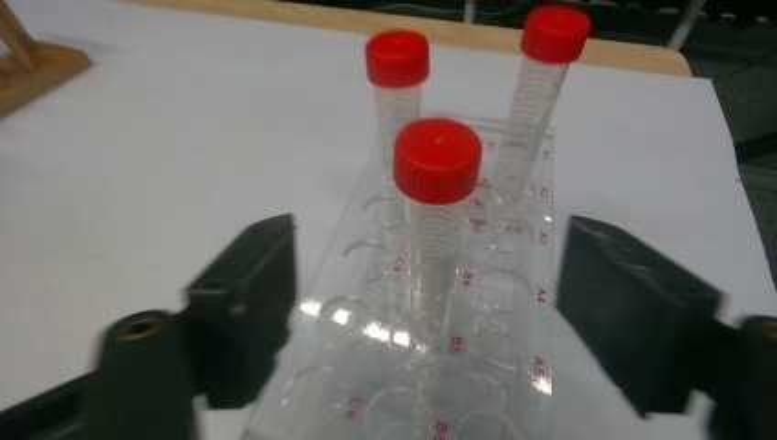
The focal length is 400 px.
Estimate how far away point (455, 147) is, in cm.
9.1
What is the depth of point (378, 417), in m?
0.111
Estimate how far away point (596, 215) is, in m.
0.242
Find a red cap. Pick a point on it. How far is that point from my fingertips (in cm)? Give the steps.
Where the fingertips would meet: pixel (419, 250), depth ≈ 11.2 cm
Red cap: pixel (438, 151), depth ≈ 9.0 cm
Forward = object depth - fingertip depth = 9.0 - 11.2 = -2.2 cm
Right of the fingertips ≈ 0.3 cm
Down from the fingertips ≈ -2.4 cm
Straight-line distance = √(forward² + right² + down²) = √((-2.2)² + 0.3² + (-2.4)²) = 3.3 cm
